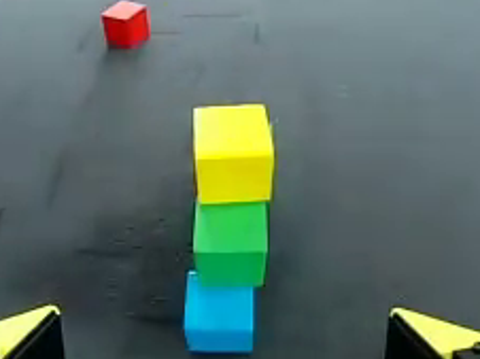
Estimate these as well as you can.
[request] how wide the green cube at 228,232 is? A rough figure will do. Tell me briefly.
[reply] Just about 1 inch.
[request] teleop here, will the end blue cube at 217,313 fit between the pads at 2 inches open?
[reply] Yep.
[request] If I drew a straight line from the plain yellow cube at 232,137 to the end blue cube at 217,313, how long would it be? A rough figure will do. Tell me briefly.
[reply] 3 inches or so.
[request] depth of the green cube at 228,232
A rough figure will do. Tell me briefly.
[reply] Close to 7 inches.
